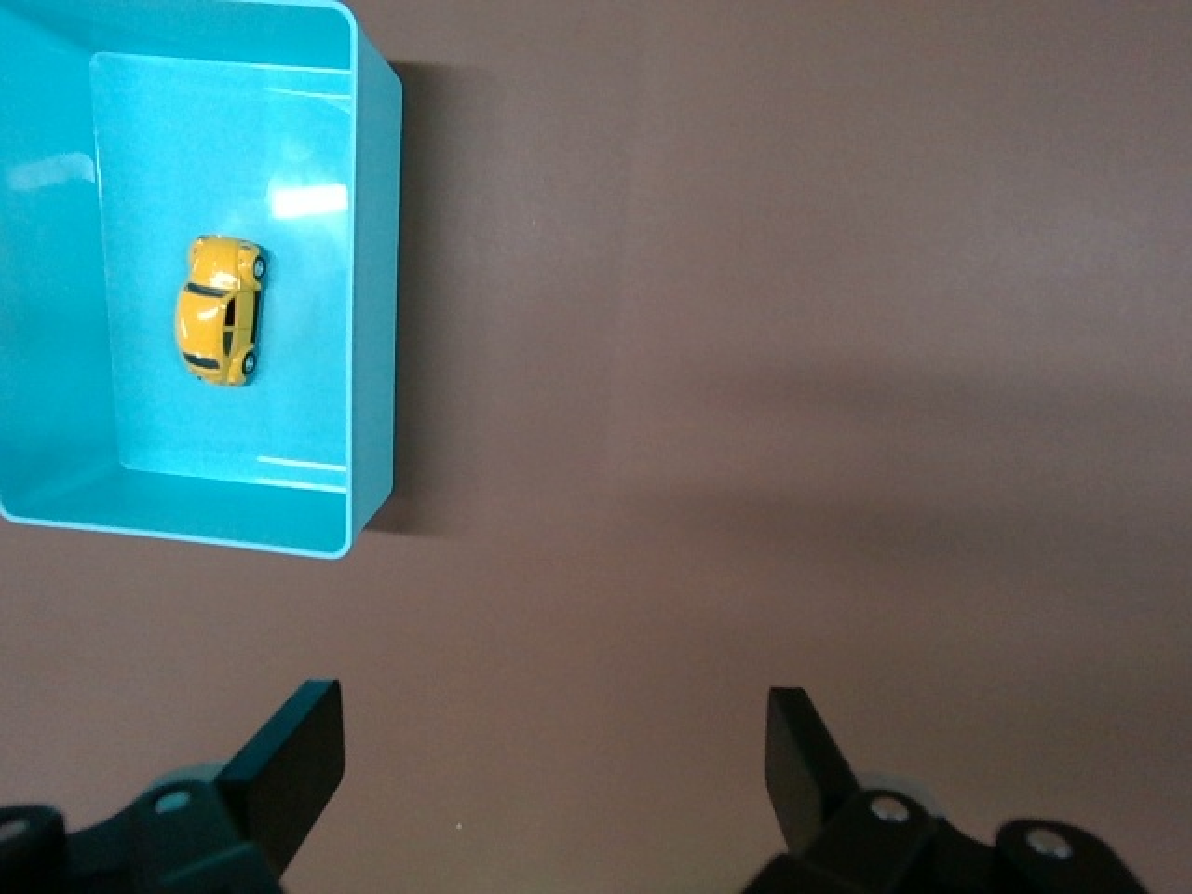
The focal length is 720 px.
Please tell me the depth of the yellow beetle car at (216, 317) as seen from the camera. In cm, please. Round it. Somewhere near 49 centimetres.
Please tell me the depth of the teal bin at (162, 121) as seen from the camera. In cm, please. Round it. Somewhere near 49 centimetres.
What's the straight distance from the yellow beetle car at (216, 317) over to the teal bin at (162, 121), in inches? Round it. Close to 6 inches.
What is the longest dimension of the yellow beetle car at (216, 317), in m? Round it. About 0.10 metres.
